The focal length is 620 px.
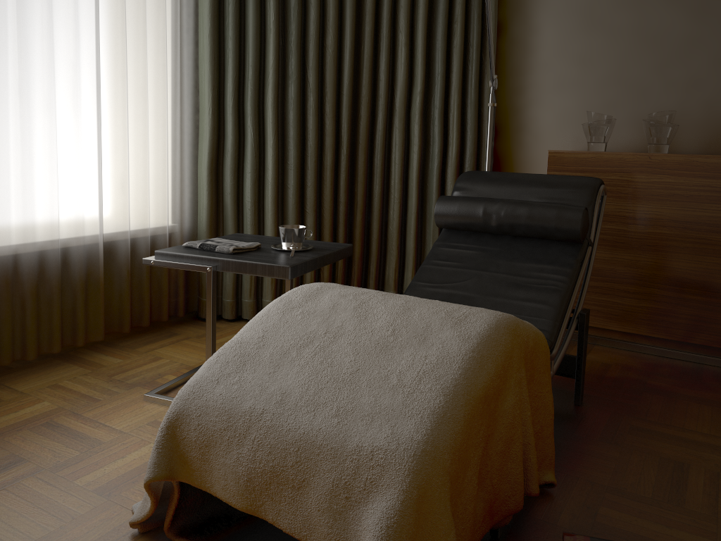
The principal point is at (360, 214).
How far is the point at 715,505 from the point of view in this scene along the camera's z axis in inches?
63.1

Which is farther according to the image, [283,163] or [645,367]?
[283,163]

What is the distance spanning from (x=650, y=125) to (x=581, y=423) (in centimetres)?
144

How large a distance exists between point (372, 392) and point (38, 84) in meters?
1.85

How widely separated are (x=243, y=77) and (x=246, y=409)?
2088 millimetres

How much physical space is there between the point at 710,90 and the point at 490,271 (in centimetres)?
161

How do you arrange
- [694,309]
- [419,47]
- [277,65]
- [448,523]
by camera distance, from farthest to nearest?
[419,47] > [277,65] > [694,309] > [448,523]

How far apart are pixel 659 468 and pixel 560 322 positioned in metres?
0.48

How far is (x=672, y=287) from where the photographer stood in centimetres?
272

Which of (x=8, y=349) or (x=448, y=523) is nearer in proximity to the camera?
(x=448, y=523)

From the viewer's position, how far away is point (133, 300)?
2808 mm

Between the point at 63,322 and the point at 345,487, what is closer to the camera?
the point at 345,487

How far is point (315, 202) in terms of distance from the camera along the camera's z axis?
3102mm

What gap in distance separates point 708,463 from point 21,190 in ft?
8.07

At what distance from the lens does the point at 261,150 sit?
3.07 metres

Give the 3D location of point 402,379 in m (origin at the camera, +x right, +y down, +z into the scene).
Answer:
(0.08, 0.33, 1.24)

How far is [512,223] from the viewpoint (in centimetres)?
228

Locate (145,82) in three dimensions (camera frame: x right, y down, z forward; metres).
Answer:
(-0.94, -0.58, 2.71)

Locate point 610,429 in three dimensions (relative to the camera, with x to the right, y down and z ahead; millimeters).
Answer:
(813, 699, 2025)

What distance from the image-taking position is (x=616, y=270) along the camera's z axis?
283cm

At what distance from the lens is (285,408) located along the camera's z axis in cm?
123

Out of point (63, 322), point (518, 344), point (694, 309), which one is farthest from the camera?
point (694, 309)

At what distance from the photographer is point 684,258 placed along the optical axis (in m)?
2.68
